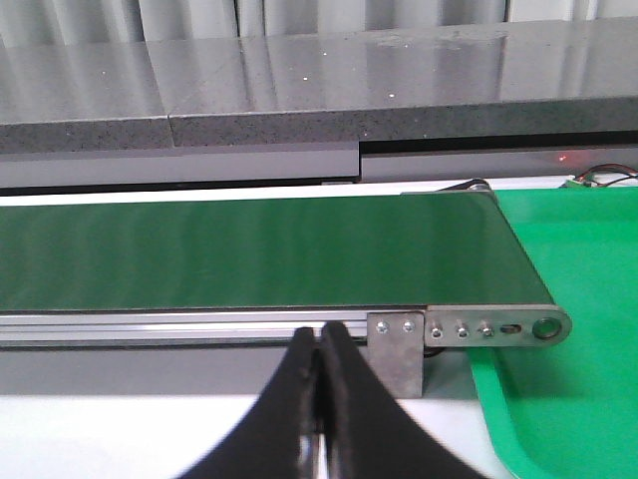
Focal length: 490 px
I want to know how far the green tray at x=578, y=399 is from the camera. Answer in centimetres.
30.5 centimetres
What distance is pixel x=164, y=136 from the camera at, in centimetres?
57.9 centimetres
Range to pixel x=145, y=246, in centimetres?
36.7 centimetres
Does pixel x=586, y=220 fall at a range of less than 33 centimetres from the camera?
No
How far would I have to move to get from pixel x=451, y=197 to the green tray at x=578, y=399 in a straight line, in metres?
0.174 metres
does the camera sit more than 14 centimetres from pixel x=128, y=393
Yes
